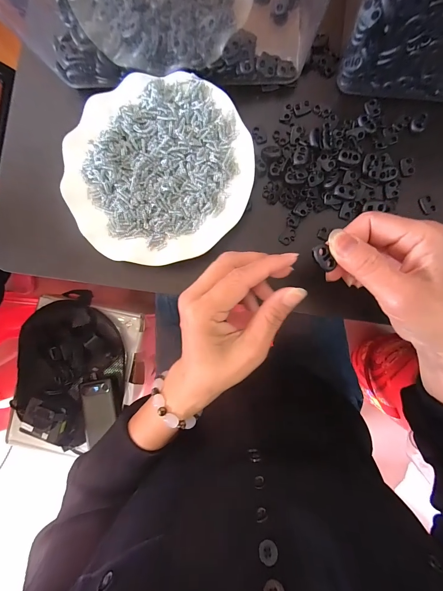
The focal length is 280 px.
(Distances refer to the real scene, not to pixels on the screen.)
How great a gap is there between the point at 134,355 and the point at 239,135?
1.555ft

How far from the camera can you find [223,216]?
0.895ft

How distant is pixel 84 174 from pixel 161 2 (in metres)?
0.172

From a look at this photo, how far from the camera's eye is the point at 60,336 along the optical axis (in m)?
0.586

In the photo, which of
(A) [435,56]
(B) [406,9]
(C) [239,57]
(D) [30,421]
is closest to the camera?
(B) [406,9]

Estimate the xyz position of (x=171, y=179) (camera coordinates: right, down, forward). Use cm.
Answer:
(-5.0, -11.5, 27.8)

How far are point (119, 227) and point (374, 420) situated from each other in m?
0.483

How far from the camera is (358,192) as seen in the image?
0.276 meters

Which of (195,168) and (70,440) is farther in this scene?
(70,440)

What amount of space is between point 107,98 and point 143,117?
0.142 feet

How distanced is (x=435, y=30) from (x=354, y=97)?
3.38 inches

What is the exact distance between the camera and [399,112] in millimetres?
282

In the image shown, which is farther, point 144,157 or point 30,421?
point 30,421

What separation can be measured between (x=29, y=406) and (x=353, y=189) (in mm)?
660

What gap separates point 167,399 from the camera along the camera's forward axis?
0.816ft

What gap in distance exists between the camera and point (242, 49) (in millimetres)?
270

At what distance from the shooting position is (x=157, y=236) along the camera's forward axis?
0.905 feet

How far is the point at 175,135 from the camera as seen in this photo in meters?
0.272

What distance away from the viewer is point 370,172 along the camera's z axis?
0.887ft

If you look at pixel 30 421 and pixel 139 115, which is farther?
pixel 30 421

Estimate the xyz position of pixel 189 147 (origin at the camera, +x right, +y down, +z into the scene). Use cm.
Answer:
(-3.1, -14.3, 27.3)

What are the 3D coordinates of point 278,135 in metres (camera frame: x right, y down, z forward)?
(0.059, -0.165, 0.290)

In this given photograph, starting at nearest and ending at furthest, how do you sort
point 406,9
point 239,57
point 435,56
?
point 406,9 < point 435,56 < point 239,57
